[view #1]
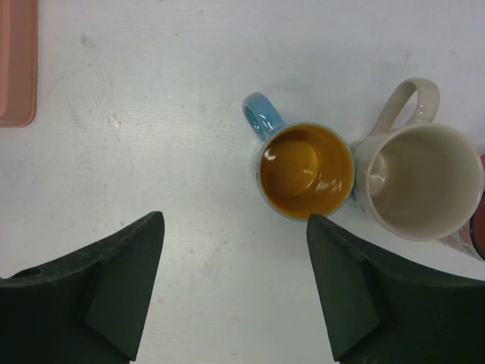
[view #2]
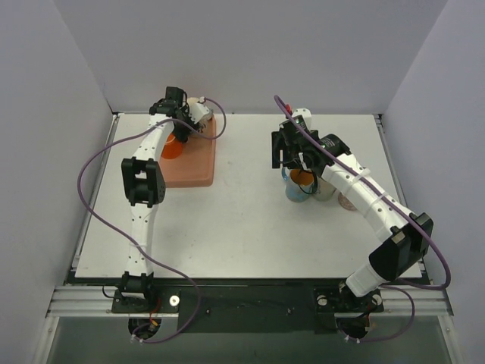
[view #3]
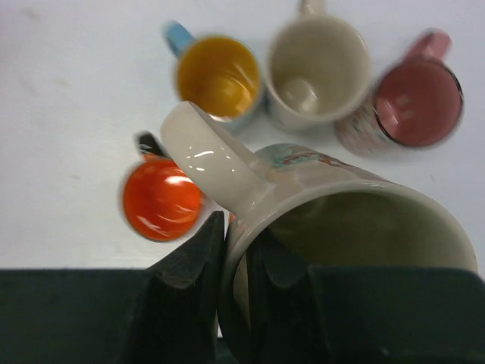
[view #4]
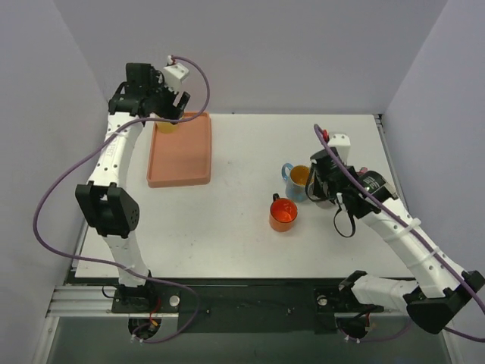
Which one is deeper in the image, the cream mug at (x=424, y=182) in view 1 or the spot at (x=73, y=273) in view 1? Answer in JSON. {"answer": "cream mug at (x=424, y=182) in view 1"}
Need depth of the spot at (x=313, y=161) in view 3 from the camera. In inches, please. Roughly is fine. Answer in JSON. {"answer_in": 5}
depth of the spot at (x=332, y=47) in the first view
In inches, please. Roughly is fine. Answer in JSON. {"answer_in": 14}
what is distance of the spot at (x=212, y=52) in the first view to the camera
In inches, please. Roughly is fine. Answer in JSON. {"answer_in": 14}
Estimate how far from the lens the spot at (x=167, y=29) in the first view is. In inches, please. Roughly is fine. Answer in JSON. {"answer_in": 14}
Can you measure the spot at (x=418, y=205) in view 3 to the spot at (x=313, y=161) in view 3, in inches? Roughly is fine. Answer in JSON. {"answer_in": 2}
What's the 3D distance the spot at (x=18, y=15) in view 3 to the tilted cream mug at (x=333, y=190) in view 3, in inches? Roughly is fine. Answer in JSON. {"answer_in": 19}
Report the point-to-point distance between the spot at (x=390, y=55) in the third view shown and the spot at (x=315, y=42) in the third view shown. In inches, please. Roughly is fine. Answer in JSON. {"answer_in": 7}
